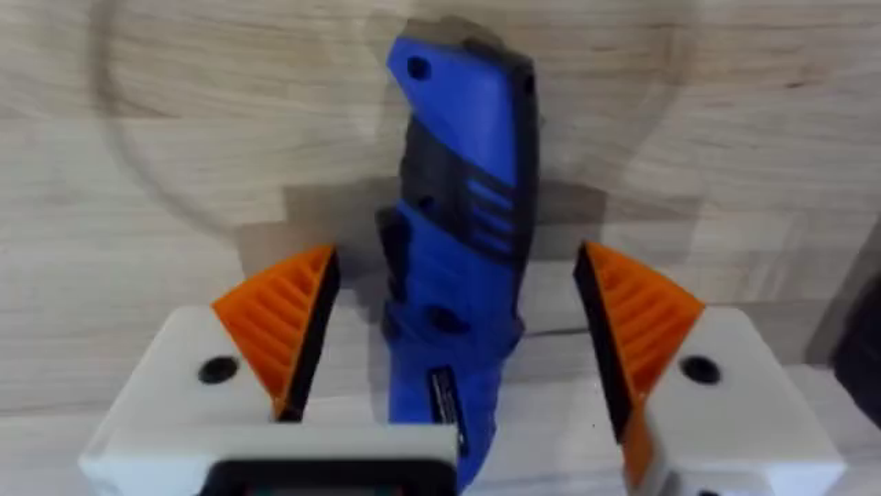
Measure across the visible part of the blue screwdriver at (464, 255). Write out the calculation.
True size ≈ 5.0 cm
Opposite edges: (383, 249), (527, 260)
Size in pixels = √((527 - 383)² + (260 - 249)²) = 144 px
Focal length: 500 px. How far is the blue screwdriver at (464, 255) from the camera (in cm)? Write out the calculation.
Depth = focal length × true size / size in pixels = 500 × 5.0 / 144 = 17.4 cm
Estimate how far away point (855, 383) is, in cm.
25.1
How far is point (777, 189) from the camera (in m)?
0.21
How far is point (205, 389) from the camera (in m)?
0.14
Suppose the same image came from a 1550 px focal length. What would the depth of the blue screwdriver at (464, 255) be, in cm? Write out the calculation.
Depth = focal length × true size / size in pixels = 1550 × 5.0 / 144 = 53.8 cm
